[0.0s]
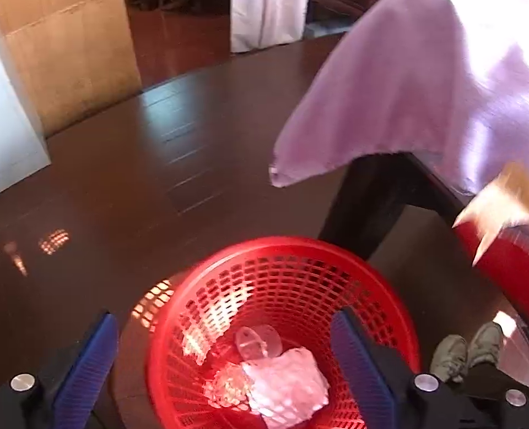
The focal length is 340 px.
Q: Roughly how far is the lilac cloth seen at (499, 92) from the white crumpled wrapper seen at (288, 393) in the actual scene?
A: 35.1cm.
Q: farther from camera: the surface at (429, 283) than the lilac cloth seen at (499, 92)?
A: Yes.
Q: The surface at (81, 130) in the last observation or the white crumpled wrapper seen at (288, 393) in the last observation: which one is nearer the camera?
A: The white crumpled wrapper seen at (288, 393) in the last observation.
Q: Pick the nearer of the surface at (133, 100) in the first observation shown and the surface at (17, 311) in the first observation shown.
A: The surface at (17, 311) in the first observation shown.
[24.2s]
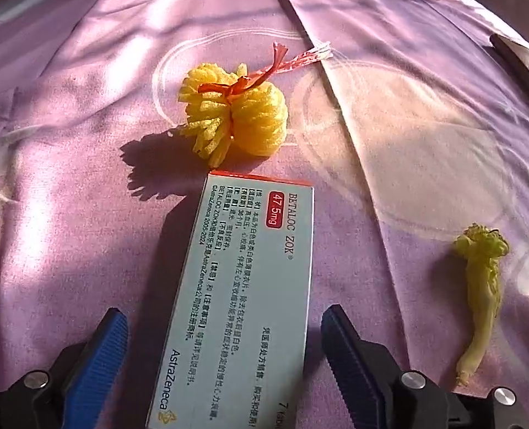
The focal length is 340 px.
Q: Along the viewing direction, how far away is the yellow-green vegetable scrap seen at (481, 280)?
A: 12.7cm.
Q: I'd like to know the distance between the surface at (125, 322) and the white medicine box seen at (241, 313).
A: 4.3cm.
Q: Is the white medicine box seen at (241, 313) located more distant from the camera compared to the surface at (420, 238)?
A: No.
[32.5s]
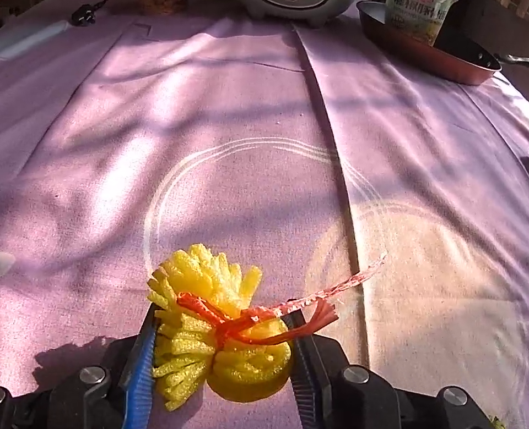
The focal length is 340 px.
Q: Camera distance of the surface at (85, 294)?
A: 14.6cm.
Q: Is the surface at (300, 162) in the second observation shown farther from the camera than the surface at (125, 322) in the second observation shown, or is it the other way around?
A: The surface at (300, 162) in the second observation shown.
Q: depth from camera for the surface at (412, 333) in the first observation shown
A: 24.7cm.
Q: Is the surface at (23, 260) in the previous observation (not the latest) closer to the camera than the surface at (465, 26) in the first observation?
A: Yes.
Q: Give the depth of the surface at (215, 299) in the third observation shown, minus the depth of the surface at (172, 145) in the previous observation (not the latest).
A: -7.3cm.
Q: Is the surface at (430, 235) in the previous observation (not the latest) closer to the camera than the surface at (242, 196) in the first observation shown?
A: Yes.
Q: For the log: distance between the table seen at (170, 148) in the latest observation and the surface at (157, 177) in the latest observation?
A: 2.9cm.
